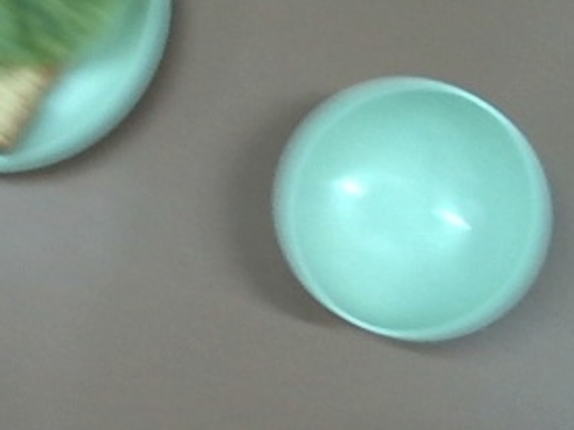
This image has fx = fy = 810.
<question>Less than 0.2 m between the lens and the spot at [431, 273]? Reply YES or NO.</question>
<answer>NO.</answer>
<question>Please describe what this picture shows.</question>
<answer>The picture shows an empty, glossy mint-green bowl on a plain grey-brown surface, with part of a similarly coloured dish holding blurry green and tan items at the upper left.</answer>
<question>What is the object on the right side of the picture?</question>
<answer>A bowl</answer>
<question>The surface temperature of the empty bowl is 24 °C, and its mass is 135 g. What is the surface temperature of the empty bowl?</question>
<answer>The surface temperature of the empty bowl is 24 °C.</answer>
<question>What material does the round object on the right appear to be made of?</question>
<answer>Glossy plastic or ceramic</answer>
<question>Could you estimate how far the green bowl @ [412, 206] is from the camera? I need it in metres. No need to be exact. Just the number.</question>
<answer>0.47</answer>
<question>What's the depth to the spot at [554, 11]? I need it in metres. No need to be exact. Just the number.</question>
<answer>0.50</answer>
